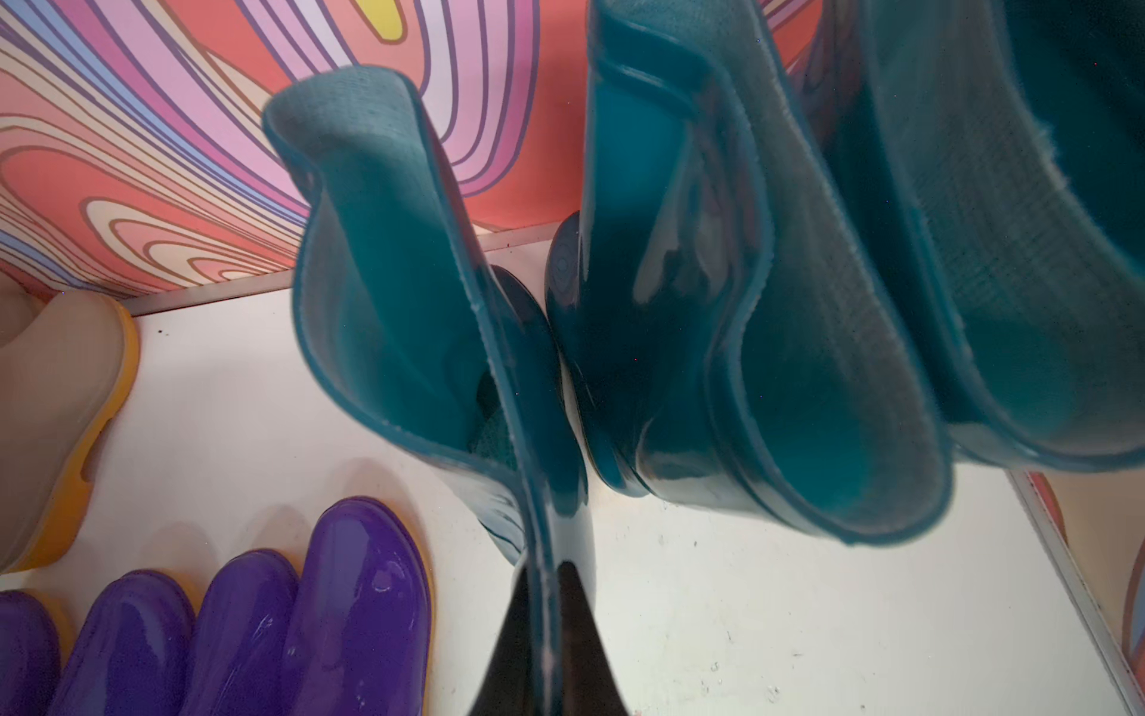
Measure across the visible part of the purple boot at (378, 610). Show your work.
Real size ≈ 9.1 cm
Edges: (295, 603), (431, 616)
Apparent size = √((431 − 295)² + (616 − 603)²) = 137 px
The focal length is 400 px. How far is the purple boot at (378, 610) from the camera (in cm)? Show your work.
Distance = focal length × real size / apparent size = 400 × 9.1 / 137 = 26.6 cm
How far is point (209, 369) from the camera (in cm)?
39.8
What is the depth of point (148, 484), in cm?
36.4
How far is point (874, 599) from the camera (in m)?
0.293
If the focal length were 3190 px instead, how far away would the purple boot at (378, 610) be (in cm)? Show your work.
Distance = focal length × real size / apparent size = 3190 × 9.1 / 137 = 211.9 cm
